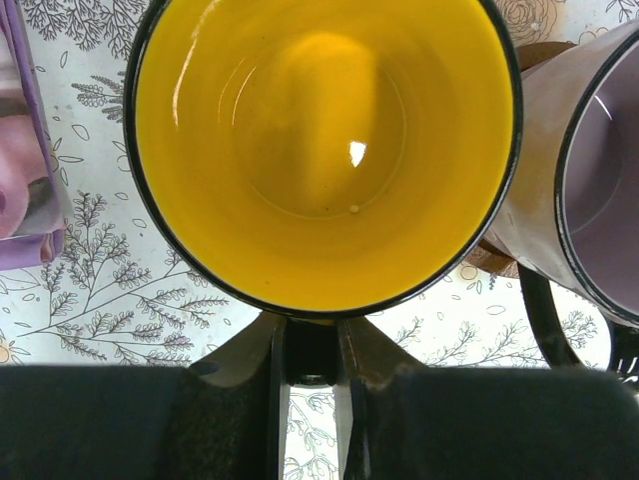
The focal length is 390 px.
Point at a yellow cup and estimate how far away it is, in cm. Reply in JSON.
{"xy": [324, 147], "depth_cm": 13.3}
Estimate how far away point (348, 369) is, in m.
0.07
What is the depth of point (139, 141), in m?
0.08
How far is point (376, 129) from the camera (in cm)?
13.1
